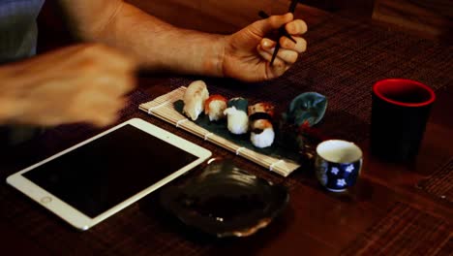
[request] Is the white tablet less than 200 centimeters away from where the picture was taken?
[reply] yes
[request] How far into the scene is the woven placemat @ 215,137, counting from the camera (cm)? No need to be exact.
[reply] roughly 111 centimeters
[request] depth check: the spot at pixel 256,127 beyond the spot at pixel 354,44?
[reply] no
